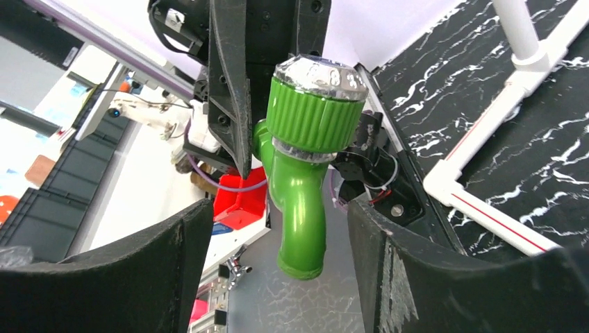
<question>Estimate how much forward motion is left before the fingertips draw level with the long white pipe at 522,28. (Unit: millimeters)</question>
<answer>248 mm more.</answer>
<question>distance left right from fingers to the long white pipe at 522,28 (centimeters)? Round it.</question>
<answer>Probably 26 cm right.</answer>
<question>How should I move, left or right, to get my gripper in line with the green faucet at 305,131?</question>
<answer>Right, no doubt.</answer>
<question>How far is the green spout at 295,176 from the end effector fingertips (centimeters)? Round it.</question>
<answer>About 3 cm from the green spout at 295,176.</answer>
